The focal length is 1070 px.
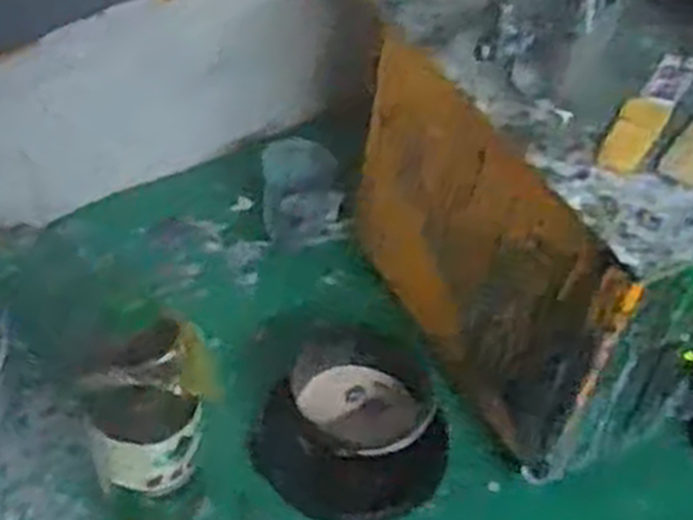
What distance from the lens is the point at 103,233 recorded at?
808mm

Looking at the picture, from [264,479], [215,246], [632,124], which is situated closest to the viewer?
[632,124]

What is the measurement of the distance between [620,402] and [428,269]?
15.1cm

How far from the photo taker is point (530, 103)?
595 millimetres

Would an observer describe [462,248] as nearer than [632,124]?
No

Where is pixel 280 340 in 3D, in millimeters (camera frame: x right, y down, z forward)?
(-46, 56, 748)

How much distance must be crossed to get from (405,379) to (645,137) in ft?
0.791

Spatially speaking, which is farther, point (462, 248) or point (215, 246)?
point (215, 246)

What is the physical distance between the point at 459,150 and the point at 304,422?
0.674 feet

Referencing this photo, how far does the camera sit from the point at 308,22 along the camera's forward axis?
83.6 cm

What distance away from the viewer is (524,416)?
26.86 inches

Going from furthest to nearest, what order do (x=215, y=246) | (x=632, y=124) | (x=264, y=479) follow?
(x=215, y=246)
(x=264, y=479)
(x=632, y=124)

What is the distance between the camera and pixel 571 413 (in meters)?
0.638

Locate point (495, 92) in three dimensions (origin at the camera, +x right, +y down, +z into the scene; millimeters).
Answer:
(77, -90, 599)

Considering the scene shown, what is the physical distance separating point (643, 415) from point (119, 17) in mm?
421

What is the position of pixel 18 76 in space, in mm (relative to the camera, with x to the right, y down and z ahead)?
(-223, -126, 710)

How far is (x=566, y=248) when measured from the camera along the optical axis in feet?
1.916

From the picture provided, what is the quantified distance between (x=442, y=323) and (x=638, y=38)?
21.9cm

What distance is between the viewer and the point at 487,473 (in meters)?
0.713

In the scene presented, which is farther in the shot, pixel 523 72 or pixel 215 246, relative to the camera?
pixel 215 246

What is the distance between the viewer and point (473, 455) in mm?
718

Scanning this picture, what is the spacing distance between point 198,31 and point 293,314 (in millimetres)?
216

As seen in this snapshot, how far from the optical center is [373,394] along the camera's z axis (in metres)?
0.733
